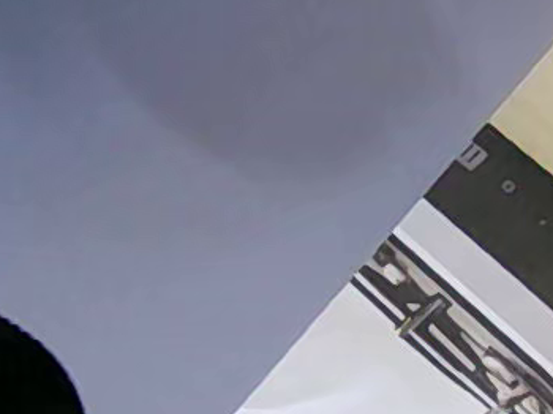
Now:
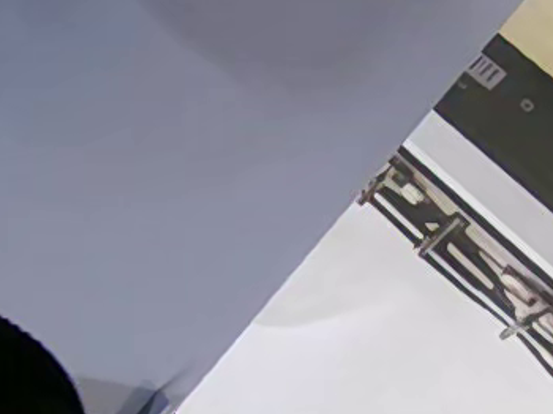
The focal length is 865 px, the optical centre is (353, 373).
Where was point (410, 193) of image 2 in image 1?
[391, 273]
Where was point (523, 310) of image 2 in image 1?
[505, 392]
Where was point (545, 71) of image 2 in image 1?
[526, 153]
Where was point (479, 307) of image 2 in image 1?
[461, 389]
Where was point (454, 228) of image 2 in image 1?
[435, 308]
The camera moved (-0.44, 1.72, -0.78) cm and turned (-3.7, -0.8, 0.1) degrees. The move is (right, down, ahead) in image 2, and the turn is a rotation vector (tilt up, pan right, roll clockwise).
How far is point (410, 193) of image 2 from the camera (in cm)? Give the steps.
Match in image 1: (391, 273)
Lens distortion: small
Corrected for the turn = (391, 273) rotated by (3.7, 0.8, -0.1) degrees = (403, 216)
Shift in y = 216 − 193 = 23 px
Pixels from centre = 216 − 373 = -157 px
Depth = (focal length × move down − pixels from centre × move ahead) ÷ shift = (865 × 1.72 − (-157) × (-0.78)) ÷ 23 = (1487.8 − 122.46) ÷ 23 = 1365.34 ÷ 23 = 59.4 cm
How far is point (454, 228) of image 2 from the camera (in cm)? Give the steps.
Match in image 1: (435, 308)
Lens distortion: small
Corrected for the turn = (435, 308) rotated by (3.7, 0.8, -0.1) degrees = (448, 251)
Shift in y = 251 − 228 = 23 px
Pixels from centre = 251 − 373 = -122 px
Depth = (focal length × move down − pixels from centre × move ahead) ÷ shift = (865 × 1.72 − (-122) × (-0.78)) ÷ 23 = (1487.8 − 95.16) ÷ 23 = 1392.64 ÷ 23 = 60.5 cm
